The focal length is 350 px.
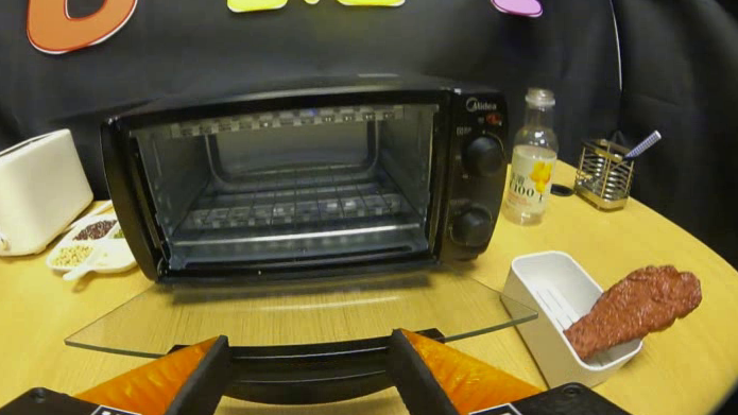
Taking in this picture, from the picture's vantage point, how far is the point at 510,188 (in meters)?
0.424

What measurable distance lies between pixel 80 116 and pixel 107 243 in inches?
13.96

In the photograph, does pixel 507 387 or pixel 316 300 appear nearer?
pixel 507 387

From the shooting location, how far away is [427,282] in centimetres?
32.8

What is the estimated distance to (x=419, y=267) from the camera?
0.320 metres

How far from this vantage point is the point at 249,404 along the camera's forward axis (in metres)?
0.192

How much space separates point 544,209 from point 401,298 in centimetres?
25.3

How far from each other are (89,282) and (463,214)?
1.378ft

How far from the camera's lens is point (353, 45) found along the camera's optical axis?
0.585 meters

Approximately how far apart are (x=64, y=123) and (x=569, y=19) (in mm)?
1261

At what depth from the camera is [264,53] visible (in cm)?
54.4

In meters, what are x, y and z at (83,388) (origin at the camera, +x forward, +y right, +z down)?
(0.164, -0.224, 0.178)

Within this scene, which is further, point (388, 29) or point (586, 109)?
point (586, 109)

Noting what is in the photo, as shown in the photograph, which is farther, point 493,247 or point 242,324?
point 493,247

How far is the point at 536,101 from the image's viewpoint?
0.371 m

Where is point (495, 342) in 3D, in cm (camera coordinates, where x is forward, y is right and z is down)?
(25.0, 10.9, 12.6)

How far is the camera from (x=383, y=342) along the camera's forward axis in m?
0.152

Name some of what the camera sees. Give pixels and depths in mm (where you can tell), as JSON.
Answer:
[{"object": "clear bottle", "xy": [530, 170]}, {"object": "wire-mesh holder", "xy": [602, 173]}, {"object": "white rectangular plastic tray", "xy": [548, 300]}, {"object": "black boxy metal electric oven", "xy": [301, 175], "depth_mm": 480}, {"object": "white boxy toaster", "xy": [24, 188], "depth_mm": 285}]
